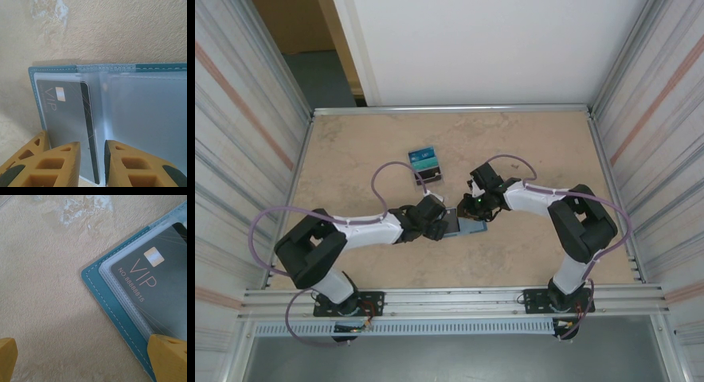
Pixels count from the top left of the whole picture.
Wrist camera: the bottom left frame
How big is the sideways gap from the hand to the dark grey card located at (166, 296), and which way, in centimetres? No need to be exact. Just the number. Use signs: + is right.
+5
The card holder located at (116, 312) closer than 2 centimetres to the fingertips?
no
